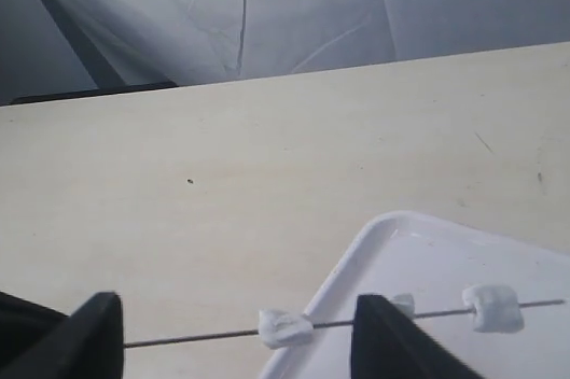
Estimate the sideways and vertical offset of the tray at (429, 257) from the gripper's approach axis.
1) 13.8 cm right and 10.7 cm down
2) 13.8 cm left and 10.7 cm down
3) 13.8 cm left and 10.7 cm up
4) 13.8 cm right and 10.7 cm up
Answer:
1)
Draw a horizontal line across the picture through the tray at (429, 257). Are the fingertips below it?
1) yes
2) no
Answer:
1)
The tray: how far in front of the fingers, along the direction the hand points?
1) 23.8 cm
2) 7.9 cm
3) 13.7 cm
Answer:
1)
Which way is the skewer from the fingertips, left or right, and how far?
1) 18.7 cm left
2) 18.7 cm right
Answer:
2)
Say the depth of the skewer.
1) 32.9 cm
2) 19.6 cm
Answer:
1)
